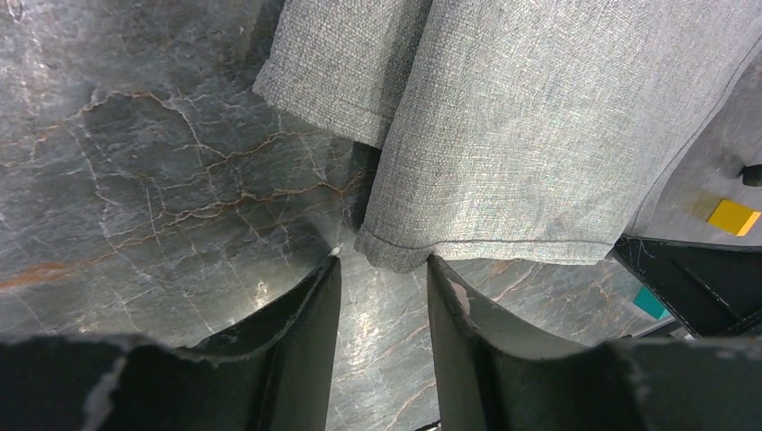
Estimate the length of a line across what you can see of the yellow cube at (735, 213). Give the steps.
Actual size ≈ 2.8 cm
Edge pixels: (728, 232), (740, 204)
Size in the image = √((740 − 728)² + (232 − 204)²) = 30 px
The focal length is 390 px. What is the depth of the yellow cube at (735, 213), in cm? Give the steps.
Depth = focal length × actual size ÷ size in the image = 390 × 2.8 ÷ 30 = 36.4 cm
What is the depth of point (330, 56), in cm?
10.9
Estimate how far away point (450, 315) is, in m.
0.090
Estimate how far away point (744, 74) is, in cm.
25.2
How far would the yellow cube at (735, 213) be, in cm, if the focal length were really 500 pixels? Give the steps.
Depth = focal length × actual size ÷ size in the image = 500 × 2.8 ÷ 30 = 46.7 cm
